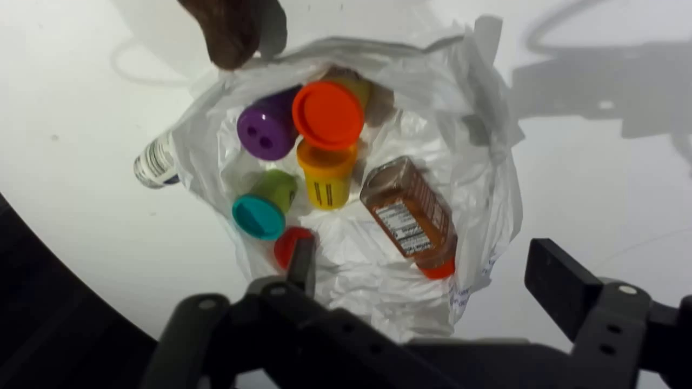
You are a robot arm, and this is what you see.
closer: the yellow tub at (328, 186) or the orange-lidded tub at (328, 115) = the orange-lidded tub
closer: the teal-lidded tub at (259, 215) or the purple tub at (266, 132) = the purple tub
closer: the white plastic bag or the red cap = the white plastic bag
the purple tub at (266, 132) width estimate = 4.3 cm
